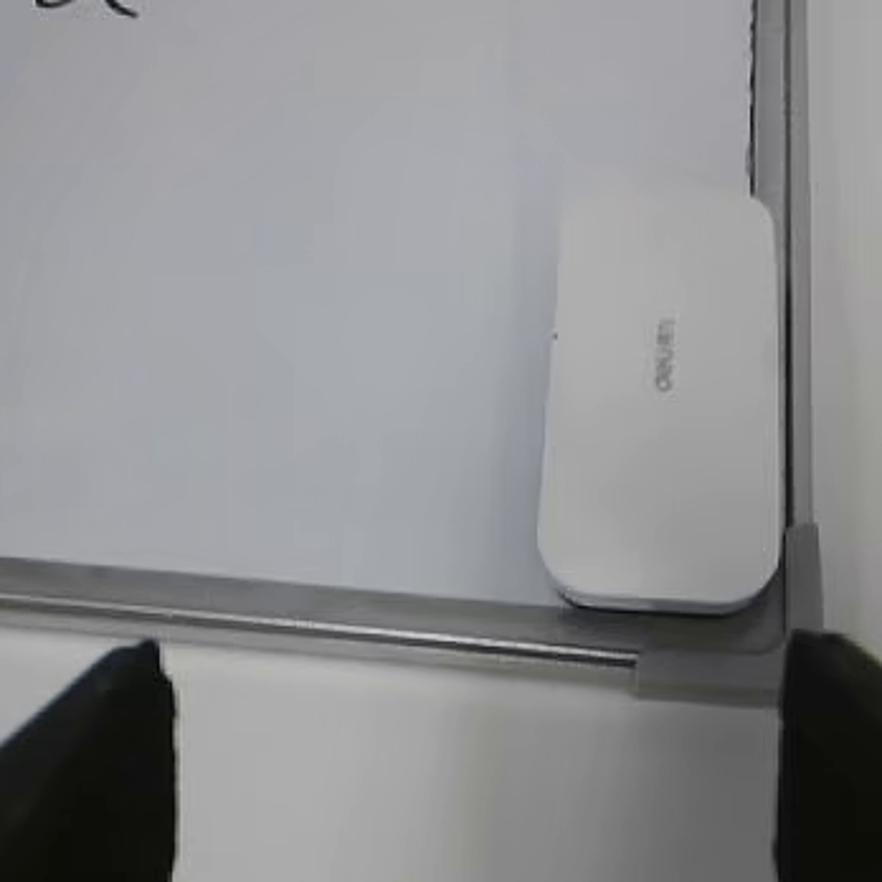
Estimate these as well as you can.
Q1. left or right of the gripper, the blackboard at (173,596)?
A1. Looks like left.

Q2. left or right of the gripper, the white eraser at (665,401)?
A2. Looks like right.

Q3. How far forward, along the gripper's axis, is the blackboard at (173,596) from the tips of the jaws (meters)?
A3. Approximately 0.21 m.

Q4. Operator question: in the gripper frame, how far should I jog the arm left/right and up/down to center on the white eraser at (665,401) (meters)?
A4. Move 0.06 m right and 0.05 m down.

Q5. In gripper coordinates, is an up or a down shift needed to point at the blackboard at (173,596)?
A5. The gripper should go down.

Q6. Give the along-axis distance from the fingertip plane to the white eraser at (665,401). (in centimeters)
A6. 21 cm along the approach axis.

